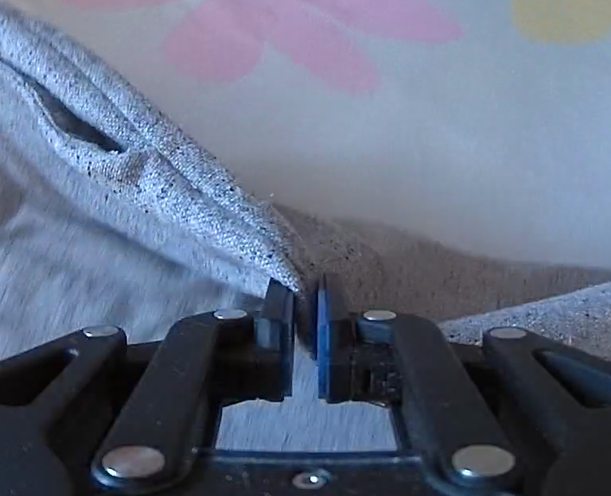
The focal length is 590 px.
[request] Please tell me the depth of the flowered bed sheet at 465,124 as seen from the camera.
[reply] 37.7cm
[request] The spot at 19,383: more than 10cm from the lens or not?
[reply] No
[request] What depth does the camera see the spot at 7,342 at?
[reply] 27.7cm
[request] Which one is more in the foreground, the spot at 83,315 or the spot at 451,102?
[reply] The spot at 83,315
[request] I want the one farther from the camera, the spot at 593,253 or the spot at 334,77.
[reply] The spot at 334,77
